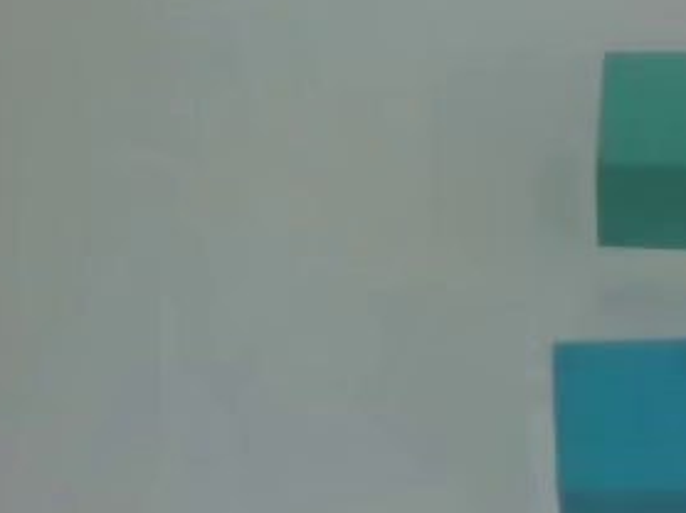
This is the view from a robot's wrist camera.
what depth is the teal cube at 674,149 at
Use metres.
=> 0.40 metres.
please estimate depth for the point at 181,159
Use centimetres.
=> 47 centimetres.
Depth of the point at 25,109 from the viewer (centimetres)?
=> 49 centimetres.
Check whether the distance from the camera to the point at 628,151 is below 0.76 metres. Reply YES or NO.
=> YES.
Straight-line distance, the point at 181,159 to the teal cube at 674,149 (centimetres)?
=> 16 centimetres.
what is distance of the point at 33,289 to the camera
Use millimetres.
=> 447 millimetres.
